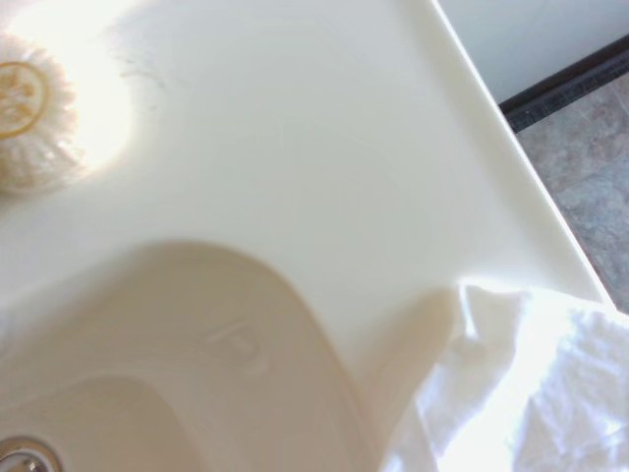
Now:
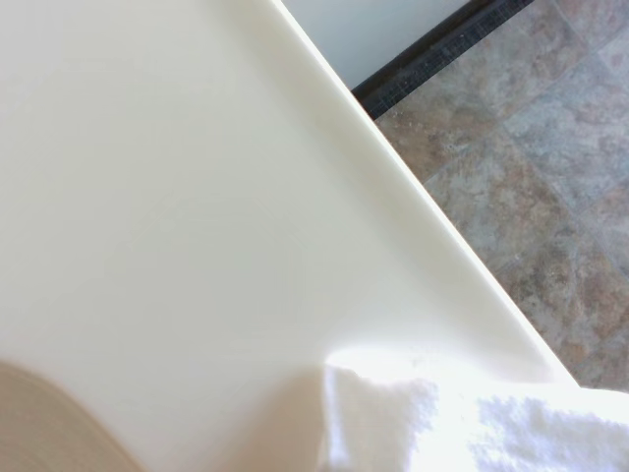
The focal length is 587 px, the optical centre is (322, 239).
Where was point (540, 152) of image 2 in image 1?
[588, 226]
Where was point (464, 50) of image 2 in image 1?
[527, 124]
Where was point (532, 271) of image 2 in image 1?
hidden
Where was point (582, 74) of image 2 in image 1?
out of view
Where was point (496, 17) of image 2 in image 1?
[561, 99]
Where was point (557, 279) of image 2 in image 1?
hidden
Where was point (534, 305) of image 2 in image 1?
hidden
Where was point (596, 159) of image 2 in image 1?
out of view
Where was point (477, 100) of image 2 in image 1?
hidden
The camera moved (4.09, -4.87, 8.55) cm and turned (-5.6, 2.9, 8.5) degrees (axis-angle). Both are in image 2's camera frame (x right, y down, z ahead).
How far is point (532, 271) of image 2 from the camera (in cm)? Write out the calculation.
In image 1: hidden, so can't triangulate
Depth ≈ 99.8 cm
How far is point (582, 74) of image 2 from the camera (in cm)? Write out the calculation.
In image 1: out of view, so can't triangulate
Depth ≈ 101.3 cm
